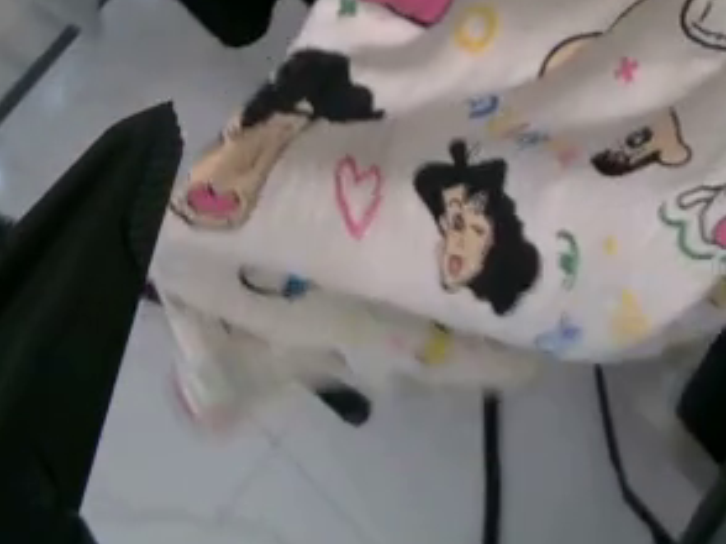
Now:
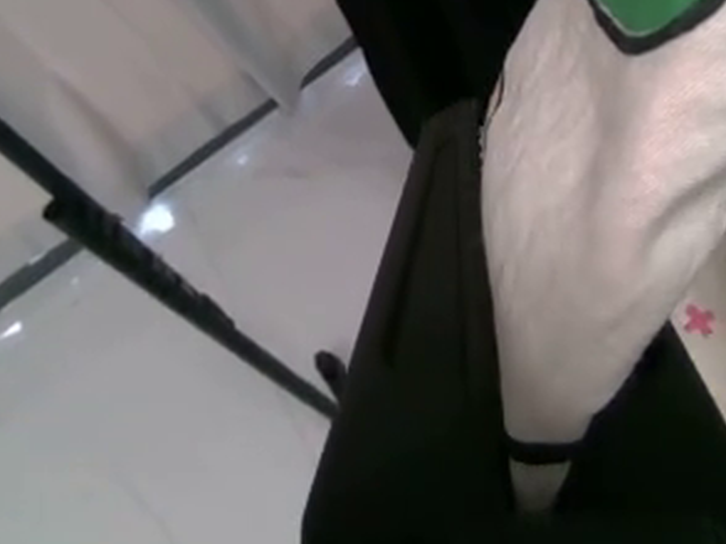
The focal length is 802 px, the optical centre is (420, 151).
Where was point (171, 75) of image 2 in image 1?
out of view
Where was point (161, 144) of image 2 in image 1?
out of view
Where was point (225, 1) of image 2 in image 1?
out of view
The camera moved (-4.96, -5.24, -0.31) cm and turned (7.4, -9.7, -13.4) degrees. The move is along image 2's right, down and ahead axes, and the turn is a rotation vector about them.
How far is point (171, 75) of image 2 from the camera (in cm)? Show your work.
In image 1: out of view, so can't triangulate
Estimated depth ≈ 161.7 cm
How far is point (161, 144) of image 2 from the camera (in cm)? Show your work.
In image 1: out of view, so can't triangulate
Estimated depth ≈ 168.2 cm
